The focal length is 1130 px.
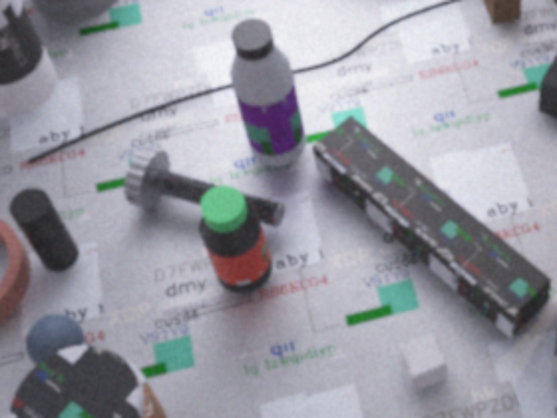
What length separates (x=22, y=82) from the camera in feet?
3.13

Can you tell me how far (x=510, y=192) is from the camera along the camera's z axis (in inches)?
34.60

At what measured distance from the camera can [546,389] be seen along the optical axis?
793 millimetres

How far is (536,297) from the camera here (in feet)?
2.61

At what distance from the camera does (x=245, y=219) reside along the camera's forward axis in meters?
0.81

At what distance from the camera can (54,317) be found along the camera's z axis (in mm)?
839

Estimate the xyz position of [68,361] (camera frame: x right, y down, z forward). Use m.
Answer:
(-0.127, 0.093, 0.738)

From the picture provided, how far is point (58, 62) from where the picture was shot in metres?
1.01

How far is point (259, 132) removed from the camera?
0.88 m

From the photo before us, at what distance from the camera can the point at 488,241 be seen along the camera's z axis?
0.82m
